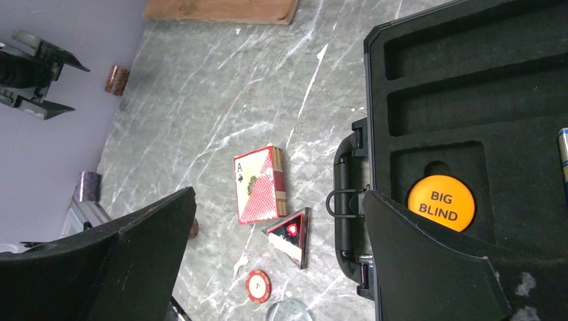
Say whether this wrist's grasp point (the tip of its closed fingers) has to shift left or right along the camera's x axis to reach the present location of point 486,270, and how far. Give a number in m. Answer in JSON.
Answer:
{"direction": "right", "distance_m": 0.044}

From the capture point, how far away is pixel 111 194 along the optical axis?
2.063 ft

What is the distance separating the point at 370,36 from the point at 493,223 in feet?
0.622

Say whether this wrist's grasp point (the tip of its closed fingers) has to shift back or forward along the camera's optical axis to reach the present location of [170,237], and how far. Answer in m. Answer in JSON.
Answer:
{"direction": "back", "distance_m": 0.030}

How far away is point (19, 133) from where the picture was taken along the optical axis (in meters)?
0.610

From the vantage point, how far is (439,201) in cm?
23.4

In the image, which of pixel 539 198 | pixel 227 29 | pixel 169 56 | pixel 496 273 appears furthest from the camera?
pixel 169 56

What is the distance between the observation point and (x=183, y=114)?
520mm

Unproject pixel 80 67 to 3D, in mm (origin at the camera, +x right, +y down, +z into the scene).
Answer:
(-418, -183, 577)

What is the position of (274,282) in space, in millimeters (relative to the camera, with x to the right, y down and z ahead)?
(-18, 151, 355)

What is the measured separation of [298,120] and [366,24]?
0.139 metres

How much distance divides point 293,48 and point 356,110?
0.138 metres

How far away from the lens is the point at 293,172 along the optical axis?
36.5 centimetres

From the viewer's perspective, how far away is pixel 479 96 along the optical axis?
0.233m

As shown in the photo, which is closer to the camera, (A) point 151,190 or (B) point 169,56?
(A) point 151,190

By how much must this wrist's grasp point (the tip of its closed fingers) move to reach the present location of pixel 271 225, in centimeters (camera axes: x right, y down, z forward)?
(-1.6, 6.4, 21.4)

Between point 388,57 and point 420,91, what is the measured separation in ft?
0.149

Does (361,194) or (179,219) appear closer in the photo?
(179,219)

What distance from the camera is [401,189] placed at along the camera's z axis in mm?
246

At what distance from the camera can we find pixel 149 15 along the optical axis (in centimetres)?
63.9

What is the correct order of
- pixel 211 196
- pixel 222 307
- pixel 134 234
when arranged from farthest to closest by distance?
pixel 211 196 → pixel 222 307 → pixel 134 234

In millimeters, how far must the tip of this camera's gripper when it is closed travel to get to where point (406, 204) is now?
145

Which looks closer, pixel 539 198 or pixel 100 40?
pixel 539 198

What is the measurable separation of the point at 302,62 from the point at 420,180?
224mm

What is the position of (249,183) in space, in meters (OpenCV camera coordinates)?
(-0.051, 0.032, 0.376)

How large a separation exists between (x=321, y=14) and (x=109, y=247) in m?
0.379

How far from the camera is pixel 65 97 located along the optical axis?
0.649 metres
